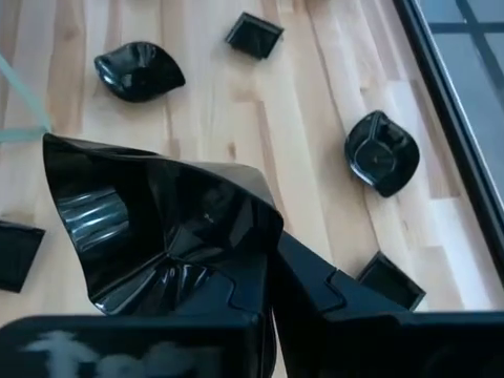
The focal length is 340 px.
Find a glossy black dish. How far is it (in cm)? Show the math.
Location: (139, 69)
Edge pixels: (106, 86), (172, 58)
Span in the image = √((172 − 106)² + (86 − 58)²) = 72 px
True span ≈ 8.4 cm
Distance = focal length × true span ÷ span in the image = 340 × 8.4 ÷ 72 = 39.7 cm
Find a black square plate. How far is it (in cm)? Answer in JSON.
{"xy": [381, 277], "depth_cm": 35.2}
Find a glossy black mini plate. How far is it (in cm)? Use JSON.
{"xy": [5, 245], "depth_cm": 33.1}
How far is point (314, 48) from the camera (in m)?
0.471
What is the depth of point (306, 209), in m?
0.383
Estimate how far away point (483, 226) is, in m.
0.392
